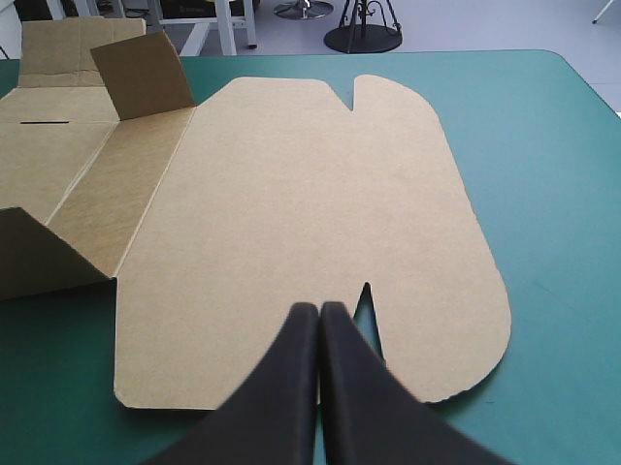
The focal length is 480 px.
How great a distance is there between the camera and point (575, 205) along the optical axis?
39.3 cm

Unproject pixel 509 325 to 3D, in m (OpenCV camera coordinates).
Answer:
(0.122, 0.071, 0.294)

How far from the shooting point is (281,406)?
75 millimetres

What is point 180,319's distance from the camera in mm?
292

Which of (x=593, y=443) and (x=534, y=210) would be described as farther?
(x=534, y=210)

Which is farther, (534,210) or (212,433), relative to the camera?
(534,210)

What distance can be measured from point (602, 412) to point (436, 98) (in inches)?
14.68

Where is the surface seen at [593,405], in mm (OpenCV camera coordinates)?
(152, 105, 259)

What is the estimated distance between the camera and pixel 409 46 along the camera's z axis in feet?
8.401

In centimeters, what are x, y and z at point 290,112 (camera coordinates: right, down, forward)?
(-2.0, -10.1, 49.5)

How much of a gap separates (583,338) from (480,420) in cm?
9.2

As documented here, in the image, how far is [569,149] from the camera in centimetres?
46.2

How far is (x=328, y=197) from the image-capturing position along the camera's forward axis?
384 millimetres

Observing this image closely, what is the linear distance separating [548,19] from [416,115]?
2.927 meters

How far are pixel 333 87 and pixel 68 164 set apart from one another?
0.298 m

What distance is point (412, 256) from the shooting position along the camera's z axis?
332 mm

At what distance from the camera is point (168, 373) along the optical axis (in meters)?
0.265

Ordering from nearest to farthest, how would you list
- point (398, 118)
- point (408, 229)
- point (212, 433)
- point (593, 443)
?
point (212, 433), point (593, 443), point (408, 229), point (398, 118)

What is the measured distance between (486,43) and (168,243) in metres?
2.653

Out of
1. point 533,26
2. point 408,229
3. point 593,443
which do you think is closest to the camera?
point 593,443

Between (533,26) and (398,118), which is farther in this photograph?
(533,26)

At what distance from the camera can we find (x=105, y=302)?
0.313 m

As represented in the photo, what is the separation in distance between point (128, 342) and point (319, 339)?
21.7 cm
